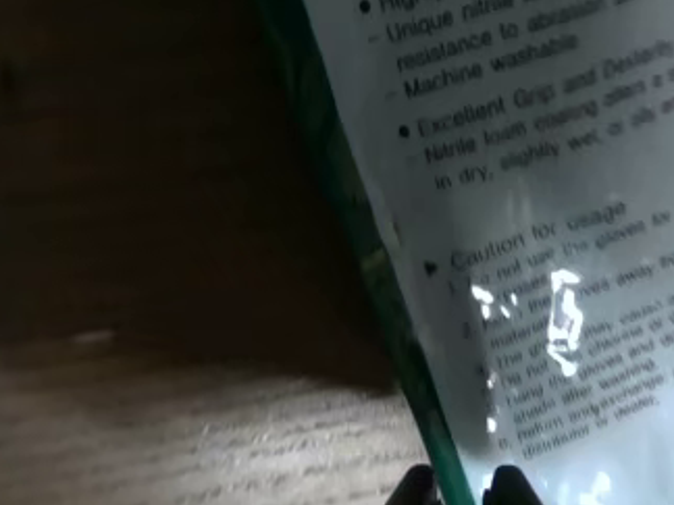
What's the distance from my viewpoint to the spot at pixel (x=211, y=134)? -> 9.8 centimetres
Estimate how far from the lens the spot at pixel (x=288, y=40) is. -> 8.8 centimetres
For this image, determine the depth of the spot at pixel (x=652, y=501). -> 10.8 centimetres
Please compute the straight-line distance between the spot at pixel (x=288, y=40) and the spot at pixel (x=652, y=501). -> 9.4 centimetres
At what distance from the camera does the spot at pixel (x=59, y=346) appear? -> 10.6 centimetres
So how far is the spot at pixel (x=211, y=134) from the spot at pixel (x=429, y=63)? -> 3.2 centimetres
